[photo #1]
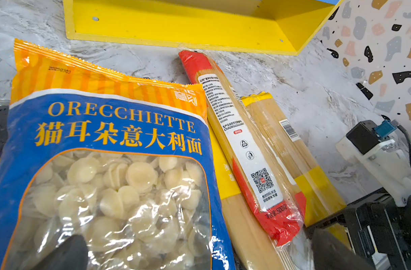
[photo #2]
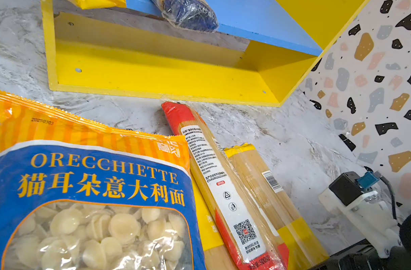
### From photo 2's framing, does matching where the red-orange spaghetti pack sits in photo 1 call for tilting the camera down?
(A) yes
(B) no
(A) yes

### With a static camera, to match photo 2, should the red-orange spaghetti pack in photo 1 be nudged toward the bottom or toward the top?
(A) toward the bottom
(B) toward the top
(A) toward the bottom

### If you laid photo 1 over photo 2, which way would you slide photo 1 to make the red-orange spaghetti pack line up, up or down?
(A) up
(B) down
(B) down

